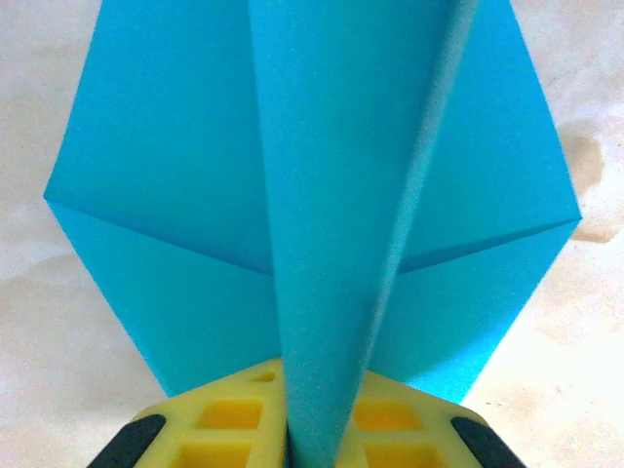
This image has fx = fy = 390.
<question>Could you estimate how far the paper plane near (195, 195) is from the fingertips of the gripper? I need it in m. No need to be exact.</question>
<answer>I'd put it at 0.05 m.</answer>
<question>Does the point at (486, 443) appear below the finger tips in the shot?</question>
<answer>Yes.</answer>
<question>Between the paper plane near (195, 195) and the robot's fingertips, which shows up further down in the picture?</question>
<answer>In the picture, the robot's fingertips appear further down.</answer>
